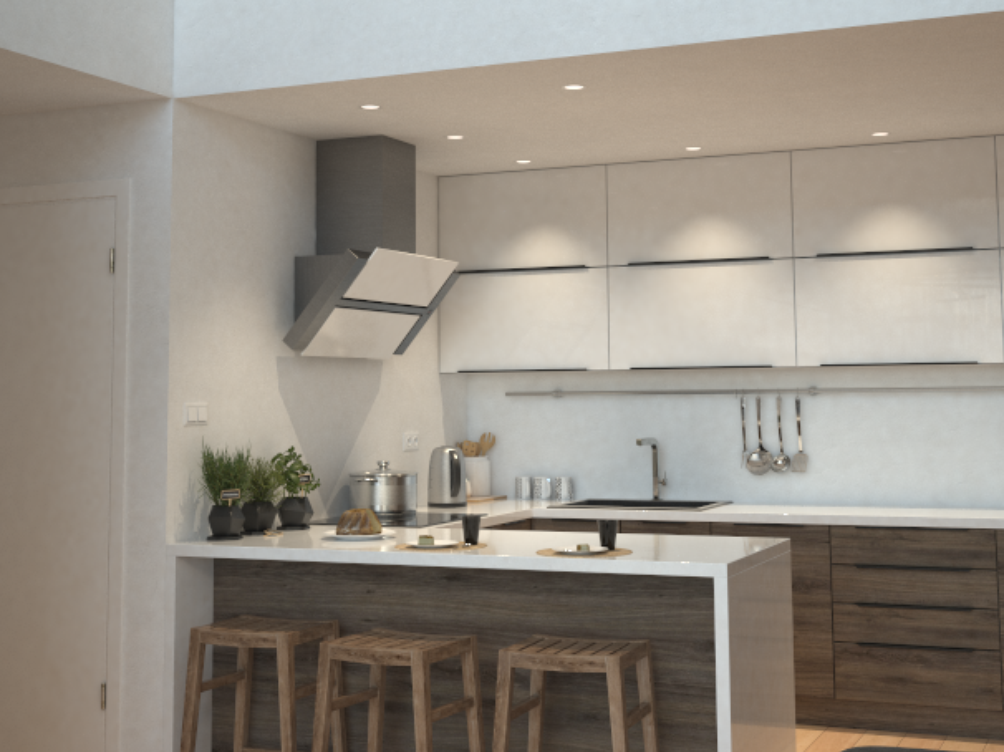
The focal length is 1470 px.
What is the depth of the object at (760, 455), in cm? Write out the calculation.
Edges: (778, 395), (778, 473)
Actual span ≈ 35.2 cm
Span in pixels = 473 − 395 = 78 px
Distance = focal length × actual span / span in pixels = 1470 × 35.2 / 78 = 663.4 cm
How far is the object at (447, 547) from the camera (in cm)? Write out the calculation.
Edges: (395, 547), (489, 546)
Actual span ≈ 31.0 cm
Span in pixels = √((489 − 395)² + (547 − 546)²) = 94 px
Distance = focal length × actual span / span in pixels = 1470 × 31.0 / 94 = 484.8 cm
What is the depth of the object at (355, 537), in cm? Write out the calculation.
Edges: (322, 536), (396, 536)
Actual span ≈ 26.2 cm
Span in pixels = 396 − 322 = 74 px
Distance = focal length × actual span / span in pixels = 1470 × 26.2 / 74 = 520.5 cm
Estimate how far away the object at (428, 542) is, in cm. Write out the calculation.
Edges: (406, 544), (460, 545)
Actual span ≈ 17.6 cm
Span in pixels = √((460 − 406)² + (545 − 544)²) = 54 px
Distance = focal length × actual span / span in pixels = 1470 × 17.6 / 54 = 479.1 cm
